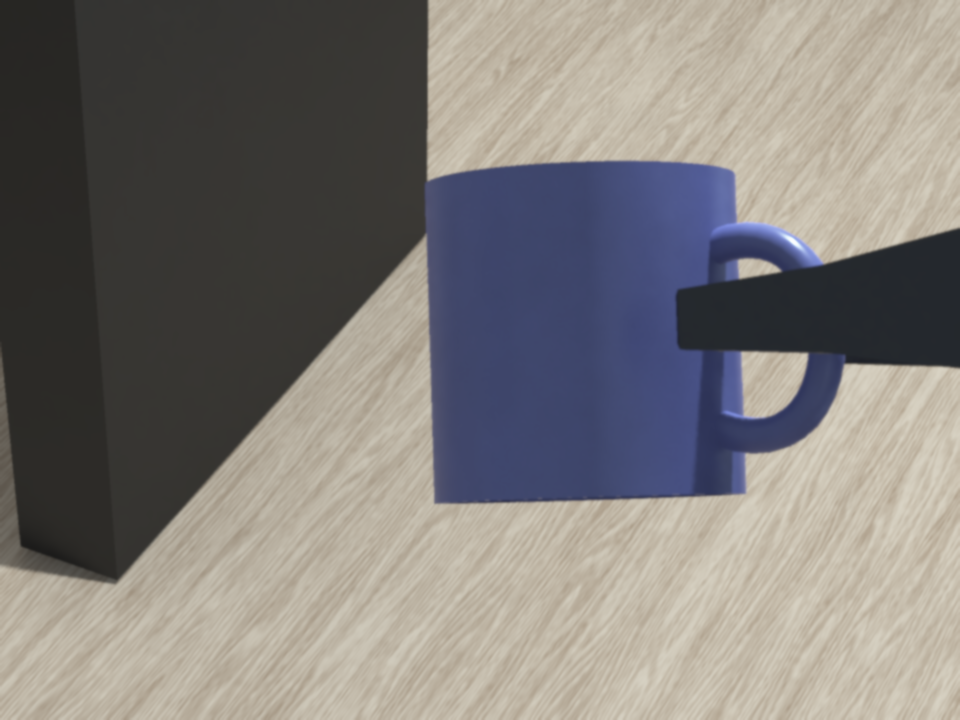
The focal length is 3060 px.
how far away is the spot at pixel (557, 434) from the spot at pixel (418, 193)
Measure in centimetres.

156.1

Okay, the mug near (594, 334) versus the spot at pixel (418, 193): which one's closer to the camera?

mug near (594, 334)

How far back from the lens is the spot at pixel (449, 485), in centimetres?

84.1

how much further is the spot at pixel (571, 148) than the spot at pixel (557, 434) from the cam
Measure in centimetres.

169.8

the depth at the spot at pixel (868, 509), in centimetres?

215.2

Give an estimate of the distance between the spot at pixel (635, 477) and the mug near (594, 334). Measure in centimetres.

4.0

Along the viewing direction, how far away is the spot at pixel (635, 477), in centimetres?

81.8

